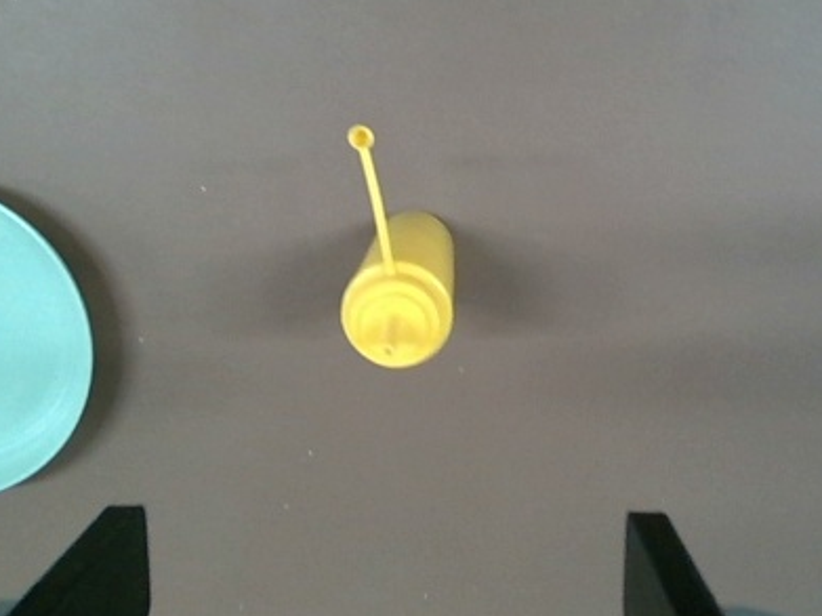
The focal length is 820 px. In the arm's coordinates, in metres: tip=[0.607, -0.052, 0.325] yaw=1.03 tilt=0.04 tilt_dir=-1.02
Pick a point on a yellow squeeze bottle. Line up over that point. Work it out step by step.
Yellow squeeze bottle: pixel (396, 312)
Going straight down, the gripper lands at: (424, 312)
Gap right in the picture ~ -0.012 m
Gap up in the picture ~ 0.000 m
Picture right, in the arm's axes = (cos(yaw), sin(yaw)) = (cos(1.03), sin(1.03)) = (0.515, 0.857)
Picture up, in the arm's axes = (-sin(yaw), cos(yaw)) = (-0.857, 0.515)
Move = gap right * picture right + gap up * picture up = -0.012 * (0.515, 0.857) + 0.000 * (-0.857, 0.515) = (-0.006, -0.010) m
Target = tip + move = (0.607, -0.052) + (-0.006, -0.010) = (0.601, -0.062) m
Length of the move = sqrt((-0.006)**2 + (-0.010)**2) = 0.012 m
Already lined up (within 0.02 m)? 0.012 < 0.02, so yes
